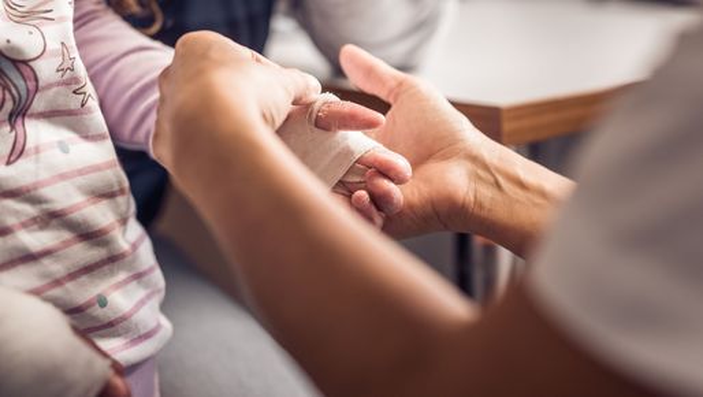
**Question:** The surface at (x=364, y=192) and the surface at (x=561, y=249): which is further from the camera? Reply in plain English.
**Answer:** The surface at (x=364, y=192) sits farther back.

**Question:** Which of these two is further from the camera: the surface at (x=598, y=229), the gauze wrap @ (x=324, y=144)? Reply in plain English.
**Answer:** The gauze wrap @ (x=324, y=144).

**Question:** camera to the surface at (x=371, y=162) distance pls
Report lengths in inches. Reply in plain English.
**Answer:** Its depth is about 28.2 inches.

